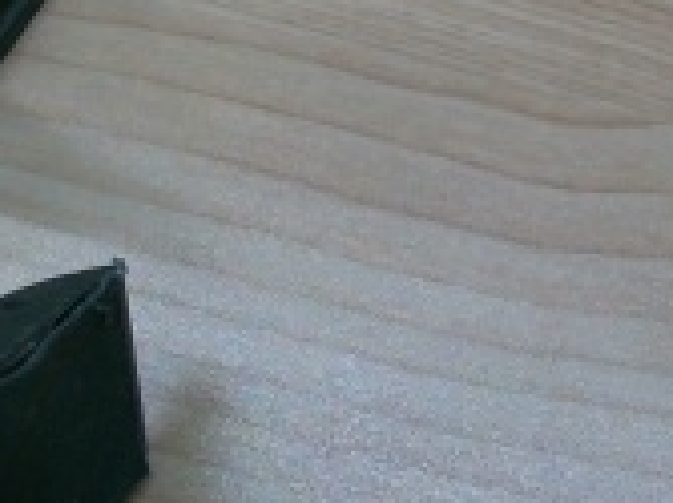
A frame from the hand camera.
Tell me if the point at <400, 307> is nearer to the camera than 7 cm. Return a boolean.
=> false
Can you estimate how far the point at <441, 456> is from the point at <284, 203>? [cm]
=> around 3.8 cm
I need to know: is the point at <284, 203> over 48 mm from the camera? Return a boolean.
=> true
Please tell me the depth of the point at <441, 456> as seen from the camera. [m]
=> around 0.095 m
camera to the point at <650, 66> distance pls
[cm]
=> around 11.3 cm
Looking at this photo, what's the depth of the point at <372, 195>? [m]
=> around 0.111 m
